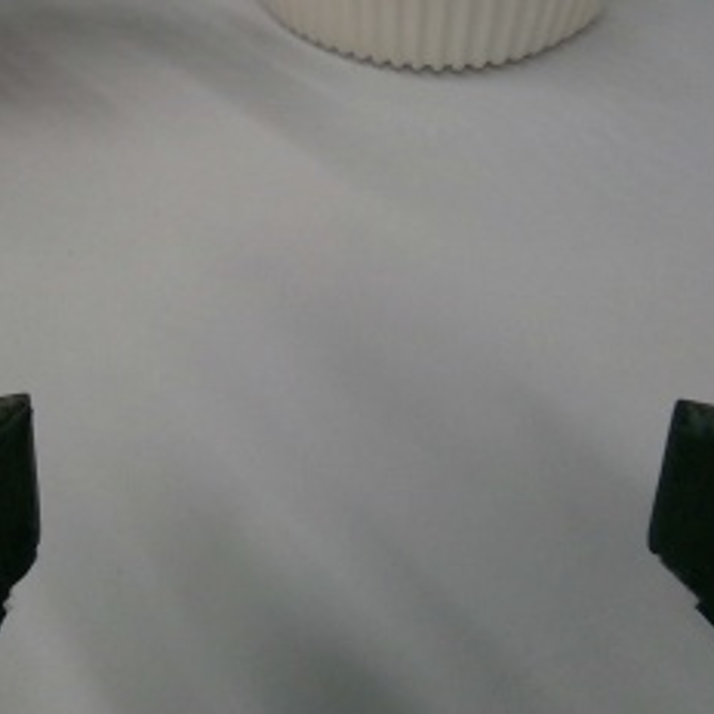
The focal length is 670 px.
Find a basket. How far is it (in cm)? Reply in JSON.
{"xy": [432, 32], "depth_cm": 22.4}
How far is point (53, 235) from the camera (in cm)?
21.5
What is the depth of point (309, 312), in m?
0.186
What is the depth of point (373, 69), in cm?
24.7
